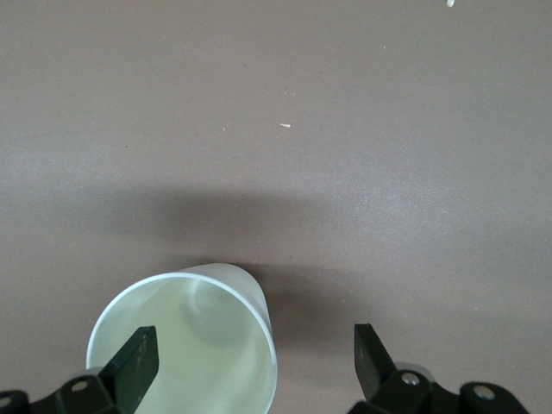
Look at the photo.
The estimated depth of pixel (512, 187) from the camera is 20.2 centimeters.
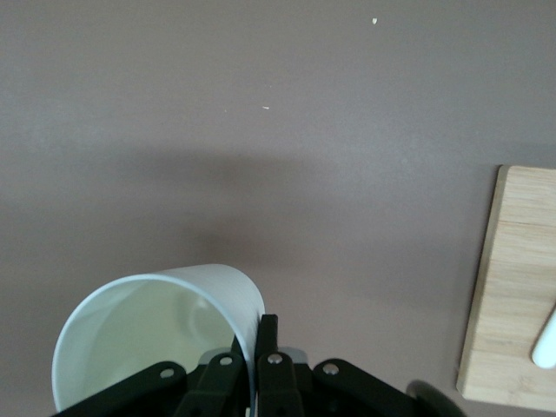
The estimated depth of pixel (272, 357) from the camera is 11.8 centimeters.
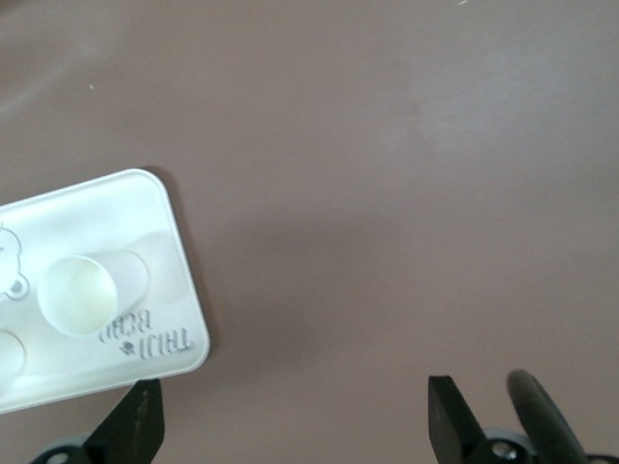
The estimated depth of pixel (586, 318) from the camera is 43.2 centimeters.
